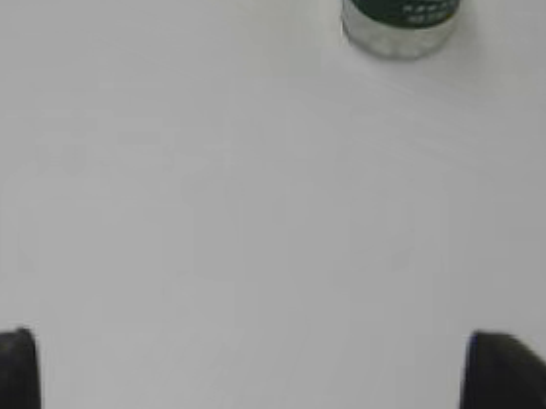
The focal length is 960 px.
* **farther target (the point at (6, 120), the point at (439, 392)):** The point at (6, 120)
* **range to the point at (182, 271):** 40.2 cm
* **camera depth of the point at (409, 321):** 39.7 cm
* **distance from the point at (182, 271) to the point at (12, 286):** 7.0 cm
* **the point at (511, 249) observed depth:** 41.9 cm
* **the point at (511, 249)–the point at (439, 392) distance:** 7.6 cm
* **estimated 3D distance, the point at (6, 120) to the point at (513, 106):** 24.0 cm
